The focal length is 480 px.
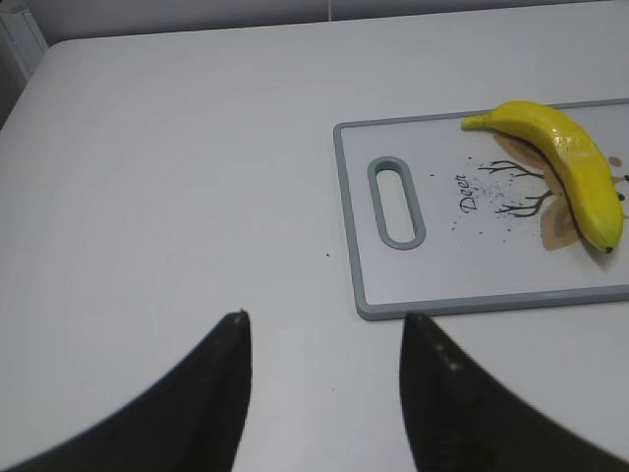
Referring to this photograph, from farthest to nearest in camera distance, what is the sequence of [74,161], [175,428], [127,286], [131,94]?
[131,94], [74,161], [127,286], [175,428]

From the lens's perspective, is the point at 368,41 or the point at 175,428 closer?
the point at 175,428

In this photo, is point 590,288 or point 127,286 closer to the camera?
point 590,288

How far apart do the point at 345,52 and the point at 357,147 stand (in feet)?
0.599

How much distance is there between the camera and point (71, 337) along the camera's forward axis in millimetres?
372

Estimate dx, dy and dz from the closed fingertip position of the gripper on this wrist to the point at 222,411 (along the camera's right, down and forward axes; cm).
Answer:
(-2.0, 0.4, -2.6)

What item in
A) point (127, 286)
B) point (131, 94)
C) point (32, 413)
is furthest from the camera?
point (131, 94)

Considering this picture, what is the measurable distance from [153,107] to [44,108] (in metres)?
0.128

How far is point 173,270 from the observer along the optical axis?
40.7cm

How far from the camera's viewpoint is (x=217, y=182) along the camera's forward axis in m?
0.472

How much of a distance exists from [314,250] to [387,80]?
25.5 centimetres

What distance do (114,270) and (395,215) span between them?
0.246 m

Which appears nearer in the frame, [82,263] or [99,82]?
[82,263]

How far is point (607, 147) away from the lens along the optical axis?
1.536ft

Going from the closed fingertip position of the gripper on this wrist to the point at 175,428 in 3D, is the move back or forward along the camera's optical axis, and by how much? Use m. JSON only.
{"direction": "back", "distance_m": 0.049}

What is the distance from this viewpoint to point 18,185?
1.583 feet

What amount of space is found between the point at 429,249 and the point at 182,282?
20.7 cm

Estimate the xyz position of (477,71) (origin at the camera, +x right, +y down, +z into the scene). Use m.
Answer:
(0.186, -0.175, 0.565)

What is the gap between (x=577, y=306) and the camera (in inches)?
14.64

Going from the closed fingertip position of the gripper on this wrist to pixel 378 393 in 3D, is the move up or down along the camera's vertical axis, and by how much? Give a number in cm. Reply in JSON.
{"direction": "down", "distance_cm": 8.6}

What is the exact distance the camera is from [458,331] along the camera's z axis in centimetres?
36.3

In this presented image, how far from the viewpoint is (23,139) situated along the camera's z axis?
1.729ft

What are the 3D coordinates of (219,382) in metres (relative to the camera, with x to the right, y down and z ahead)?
(-0.018, 0.030, 0.090)

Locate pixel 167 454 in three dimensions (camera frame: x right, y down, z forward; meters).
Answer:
(-0.020, 0.031, 0.064)

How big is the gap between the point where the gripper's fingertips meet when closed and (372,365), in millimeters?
241

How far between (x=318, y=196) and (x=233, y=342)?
35.7 cm

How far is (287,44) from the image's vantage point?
624mm
